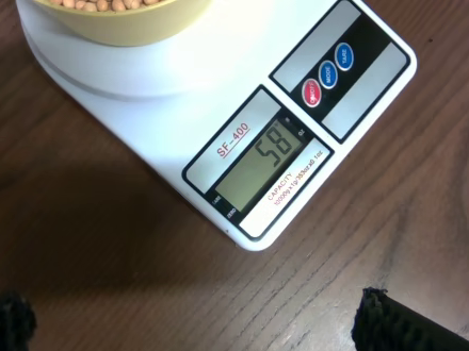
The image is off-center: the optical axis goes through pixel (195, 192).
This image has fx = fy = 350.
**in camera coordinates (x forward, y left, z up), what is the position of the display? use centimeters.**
[18.8, -4.2, 2.4]

